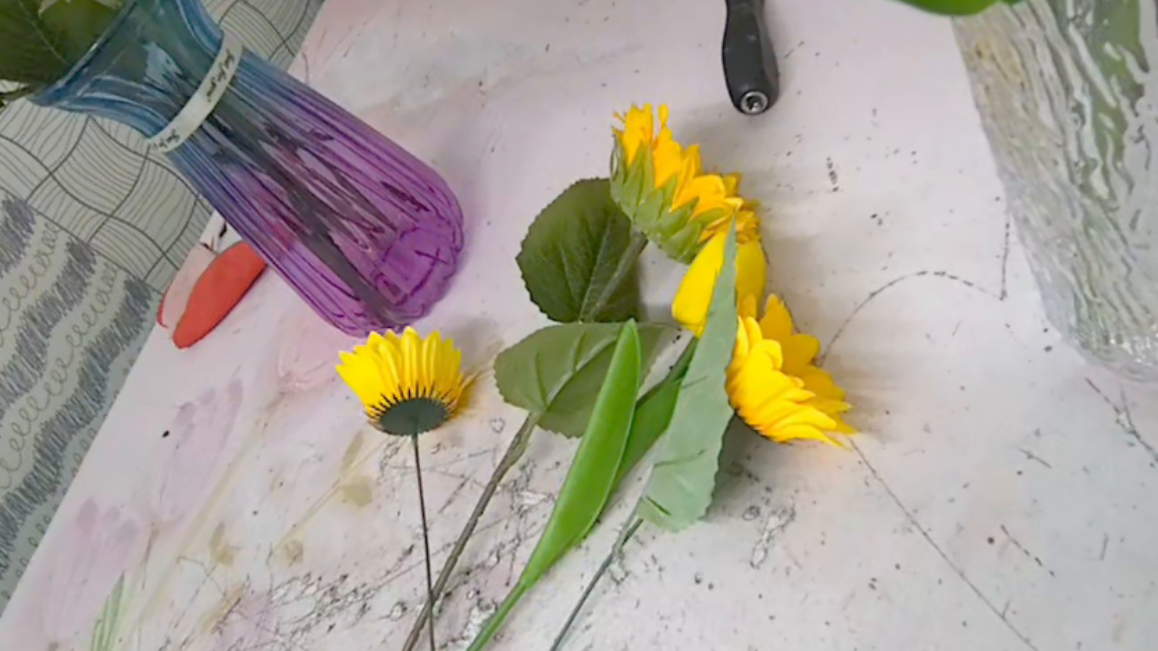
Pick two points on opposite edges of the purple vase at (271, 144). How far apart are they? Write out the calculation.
Actual size ≈ 21.1 cm
Endpoints: (111, 23), (451, 280)
Size in the image = √((451 - 111)² + (280 - 23)²) = 426 px
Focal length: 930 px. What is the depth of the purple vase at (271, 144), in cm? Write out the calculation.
Distance = focal length · actual size / size in the image = 930 · 21.1 / 426 = 46.1 cm
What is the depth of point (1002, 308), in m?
0.34
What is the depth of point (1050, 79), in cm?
22.1
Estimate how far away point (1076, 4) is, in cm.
20.0
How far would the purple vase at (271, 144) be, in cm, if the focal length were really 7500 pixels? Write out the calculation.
Distance = focal length · actual size / size in the image = 7500 · 21.1 / 426 = 371.5 cm
